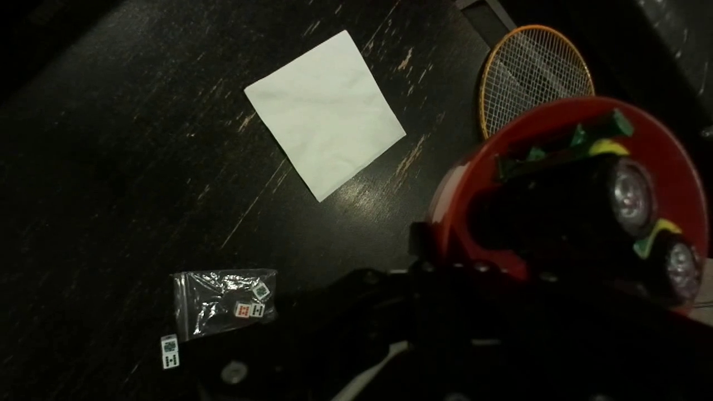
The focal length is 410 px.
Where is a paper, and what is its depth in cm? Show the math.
Location: (318, 101)
Edge pixels: (295, 59), (360, 169)
Apparent span = √((360 - 295)² + (169 - 59)²) = 128 px
Actual span ≈ 16.4 cm
Depth = focal length × actual span / apparent span = 410 × 16.4 / 128 = 52.5 cm
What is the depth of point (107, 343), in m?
0.440
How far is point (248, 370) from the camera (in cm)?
8.6
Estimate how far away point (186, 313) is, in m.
0.470
